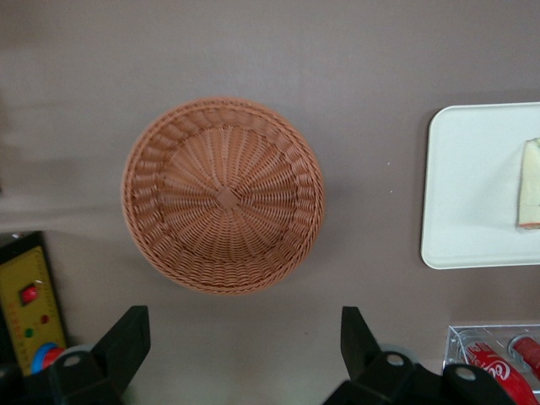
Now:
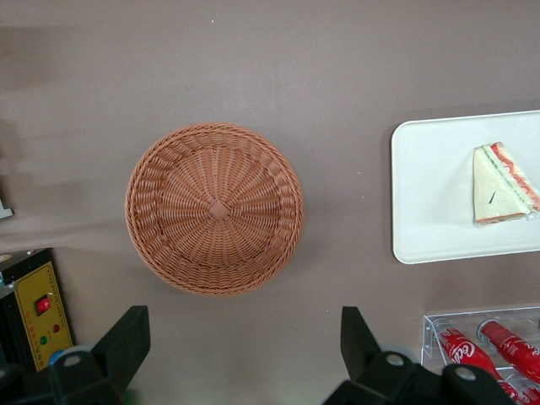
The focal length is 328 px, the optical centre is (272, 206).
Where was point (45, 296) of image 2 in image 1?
[32, 284]
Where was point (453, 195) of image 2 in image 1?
[495, 194]
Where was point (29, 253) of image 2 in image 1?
[15, 236]
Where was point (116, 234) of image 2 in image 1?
[112, 219]
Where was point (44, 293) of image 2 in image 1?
[31, 281]
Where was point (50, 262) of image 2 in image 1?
[39, 247]
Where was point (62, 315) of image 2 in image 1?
[51, 304]
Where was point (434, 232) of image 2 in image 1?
[469, 235]
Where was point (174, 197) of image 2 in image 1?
[177, 182]
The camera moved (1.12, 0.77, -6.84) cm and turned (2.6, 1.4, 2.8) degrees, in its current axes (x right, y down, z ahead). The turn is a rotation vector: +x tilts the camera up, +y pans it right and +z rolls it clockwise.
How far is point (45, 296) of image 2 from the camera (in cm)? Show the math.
Match in image 1: (32, 284)
Lens distortion: small
Without the rotation = (32, 284) rotated by (-2.6, -1.4, -2.8) degrees = (21, 314)
Parallax in x = 21 - 45 = -24 px
Pixels from centre = 21 - 272 = -251 px
Depth = (focal length × move right - pixels from centre × move ahead) / parallax = (328 × 1.12 - (-251) × (-6.84)) / (-24) = (367.36 - 1716.84) / (-24) = -1349.48 / (-24) = 56.2 cm
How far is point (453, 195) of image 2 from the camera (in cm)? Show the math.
Match in image 1: (495, 194)
Lens distortion: small
Without the rotation = (495, 194) rotated by (-2.6, -1.4, -2.8) degrees = (483, 198)
Parallax in x = 483 - 453 = 30 px
Pixels from centre = 483 - 272 = 211 px
Depth = (focal length × move right - pixels from centre × move ahead) / parallax = (328 × 1.12 - 211 × (-6.84)) / 30 = (367.36 - (-1443.24)) / 30 = 1810.6 / 30 = 60.4 cm
